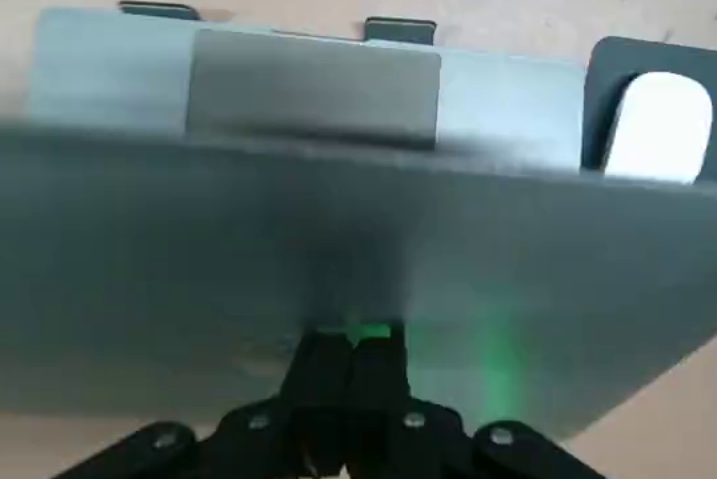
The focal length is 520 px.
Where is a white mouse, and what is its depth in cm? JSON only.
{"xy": [656, 126], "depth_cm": 30.3}
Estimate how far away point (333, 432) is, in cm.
11.2
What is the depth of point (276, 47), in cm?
27.9
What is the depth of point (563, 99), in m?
0.291
